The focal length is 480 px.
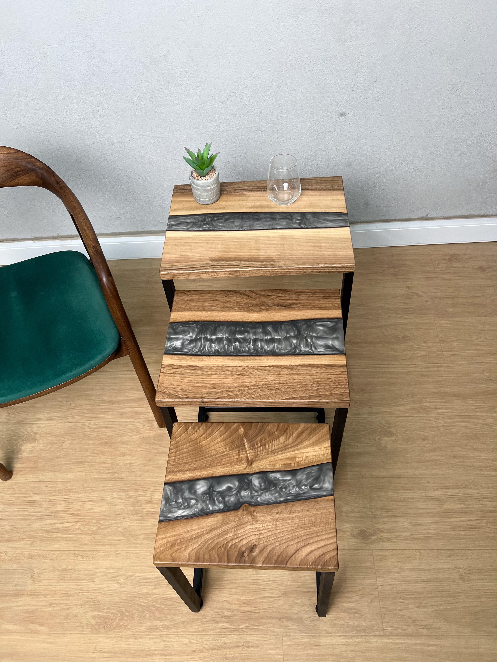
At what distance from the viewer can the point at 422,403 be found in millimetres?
1533

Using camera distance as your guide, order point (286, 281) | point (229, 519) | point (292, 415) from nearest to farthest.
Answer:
point (229, 519)
point (292, 415)
point (286, 281)

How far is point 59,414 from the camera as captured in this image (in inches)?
64.0

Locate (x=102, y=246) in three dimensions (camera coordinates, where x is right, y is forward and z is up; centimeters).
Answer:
(-60, 198, 35)

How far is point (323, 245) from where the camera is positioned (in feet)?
4.25

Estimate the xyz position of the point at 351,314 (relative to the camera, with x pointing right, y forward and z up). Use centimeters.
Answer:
(38, 177, 6)

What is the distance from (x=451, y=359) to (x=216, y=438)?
0.93m

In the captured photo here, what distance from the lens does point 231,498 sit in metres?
1.03

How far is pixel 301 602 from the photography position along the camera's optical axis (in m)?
1.23

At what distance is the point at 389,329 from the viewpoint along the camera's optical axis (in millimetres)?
1720

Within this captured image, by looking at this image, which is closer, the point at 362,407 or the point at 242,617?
the point at 242,617

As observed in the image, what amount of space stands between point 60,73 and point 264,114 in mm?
636

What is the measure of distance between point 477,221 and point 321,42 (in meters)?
0.95

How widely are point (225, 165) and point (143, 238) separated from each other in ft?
1.58

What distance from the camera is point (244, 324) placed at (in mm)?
1246

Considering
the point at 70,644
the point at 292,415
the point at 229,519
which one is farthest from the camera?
the point at 292,415

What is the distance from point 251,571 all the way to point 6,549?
0.71m

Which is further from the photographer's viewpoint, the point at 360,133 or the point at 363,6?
the point at 360,133

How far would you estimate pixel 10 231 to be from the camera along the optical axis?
1962 millimetres

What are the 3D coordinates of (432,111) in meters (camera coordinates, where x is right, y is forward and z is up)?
(0.60, 1.56, 0.72)

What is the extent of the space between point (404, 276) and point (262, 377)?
984 mm

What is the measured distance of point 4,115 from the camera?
1555 millimetres

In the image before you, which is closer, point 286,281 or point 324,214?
point 324,214
